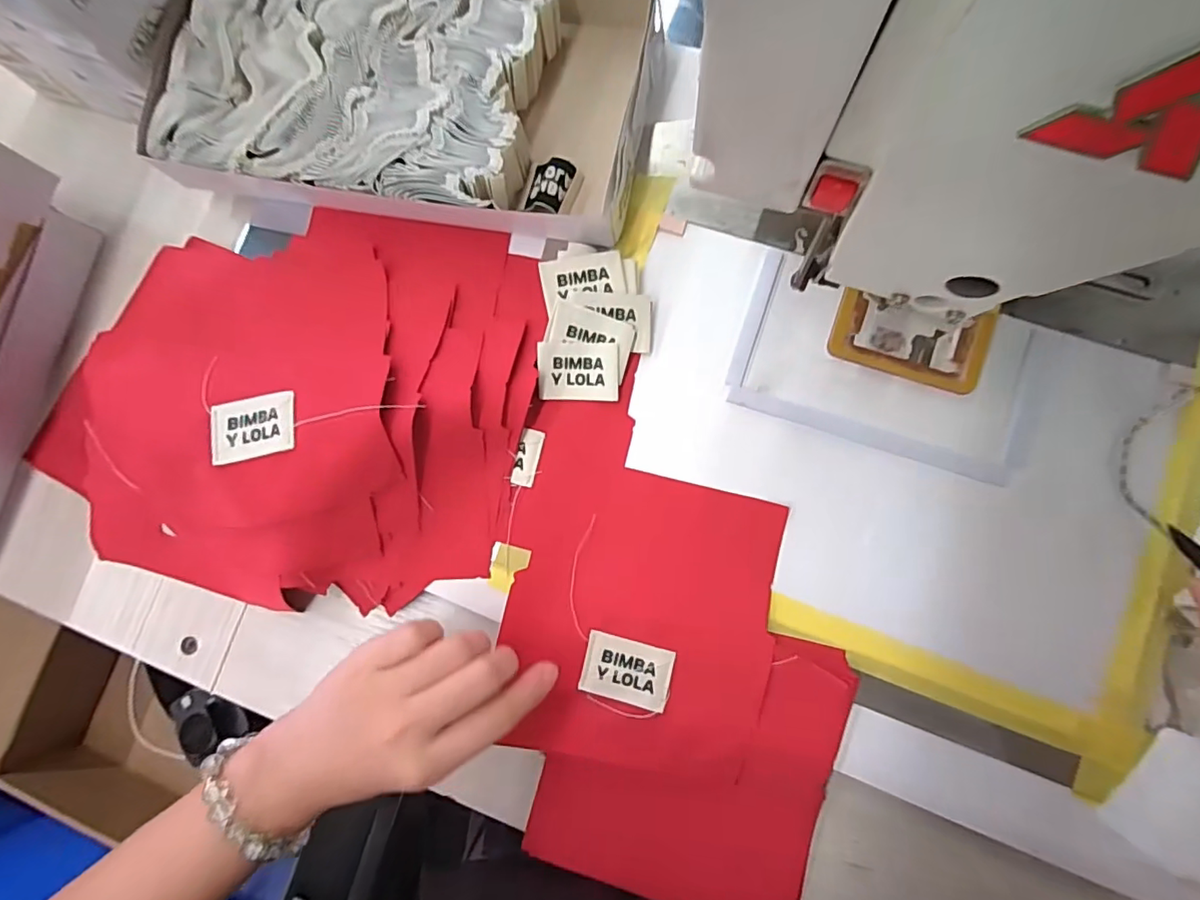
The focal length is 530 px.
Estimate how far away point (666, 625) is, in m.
0.294
